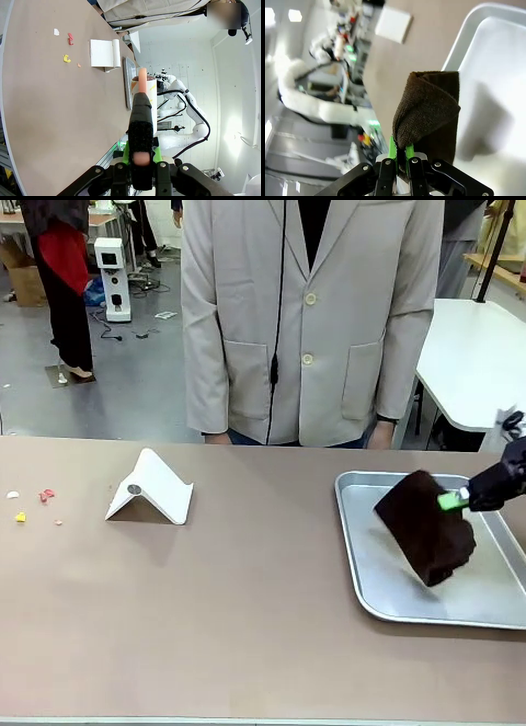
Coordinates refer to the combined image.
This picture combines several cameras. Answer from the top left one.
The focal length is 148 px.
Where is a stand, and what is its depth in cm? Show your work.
Location: (103, 53)
Endpoints: (90, 54), (120, 54)
Size in pixels = 120 - 90 = 30 px
Physical size ≈ 11.0 cm
Distance from the camera = focal length · physical size / size in pixels = 148 · 11.0 / 30 = 54.3 cm
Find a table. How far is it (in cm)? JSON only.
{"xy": [52, 122], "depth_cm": 29.8}
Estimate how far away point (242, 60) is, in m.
2.245
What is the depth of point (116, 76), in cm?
78.2
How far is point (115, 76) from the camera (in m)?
0.771
